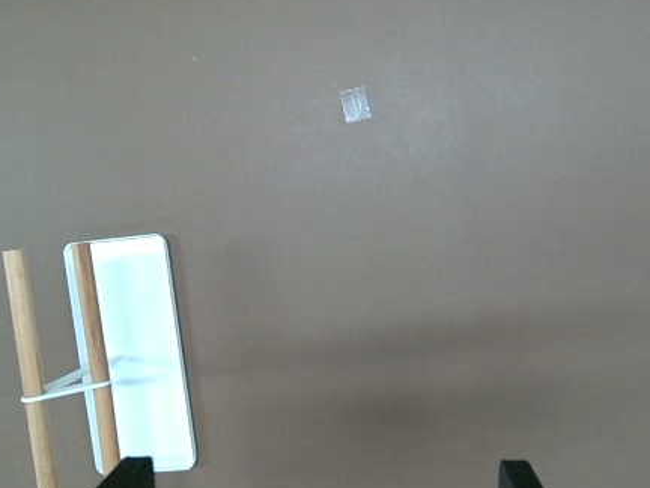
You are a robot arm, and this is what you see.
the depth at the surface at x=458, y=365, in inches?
21.9 in.

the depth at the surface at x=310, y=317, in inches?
22.7 in.

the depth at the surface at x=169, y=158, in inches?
23.1 in.

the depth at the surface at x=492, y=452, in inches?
21.9 in.

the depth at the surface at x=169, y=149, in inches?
23.1 in.

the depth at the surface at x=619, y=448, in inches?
21.1 in.

